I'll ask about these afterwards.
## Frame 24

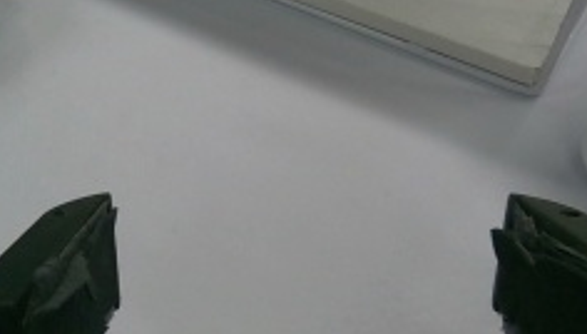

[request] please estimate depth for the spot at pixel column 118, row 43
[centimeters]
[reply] 28.8
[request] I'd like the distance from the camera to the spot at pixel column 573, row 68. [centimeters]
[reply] 26.1
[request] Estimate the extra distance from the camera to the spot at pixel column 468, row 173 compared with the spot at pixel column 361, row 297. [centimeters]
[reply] 3.3
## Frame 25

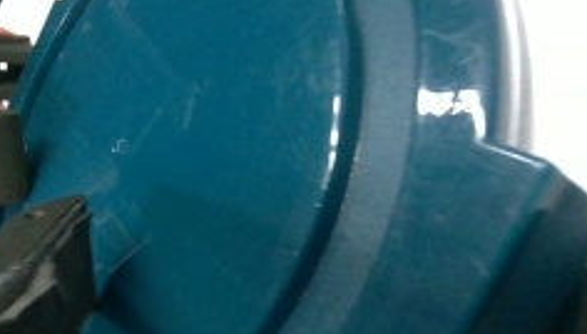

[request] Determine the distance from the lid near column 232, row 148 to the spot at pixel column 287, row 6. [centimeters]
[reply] 2.3
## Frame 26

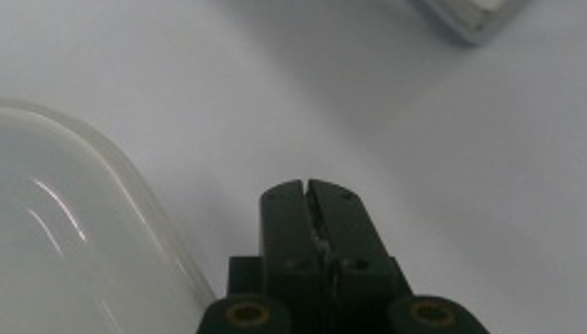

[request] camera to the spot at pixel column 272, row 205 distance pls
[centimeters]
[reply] 10.5
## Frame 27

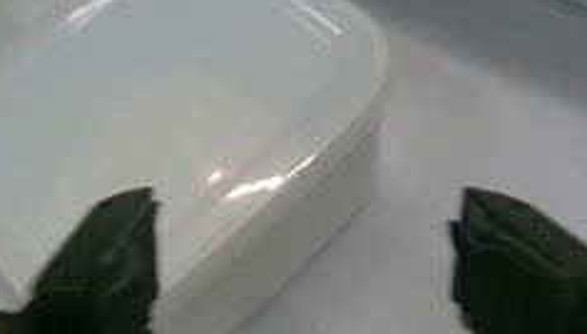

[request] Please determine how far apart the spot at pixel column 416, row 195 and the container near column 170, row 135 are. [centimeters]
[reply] 9.5
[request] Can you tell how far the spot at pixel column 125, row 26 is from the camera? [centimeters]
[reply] 17.5
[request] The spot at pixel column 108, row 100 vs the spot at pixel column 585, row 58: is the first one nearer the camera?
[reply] Yes
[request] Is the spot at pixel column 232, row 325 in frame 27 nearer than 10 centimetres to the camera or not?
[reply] No
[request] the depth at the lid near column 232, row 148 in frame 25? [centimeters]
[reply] 8.1
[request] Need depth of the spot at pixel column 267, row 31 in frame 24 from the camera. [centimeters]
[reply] 28.7
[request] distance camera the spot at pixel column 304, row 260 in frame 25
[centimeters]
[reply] 6.7
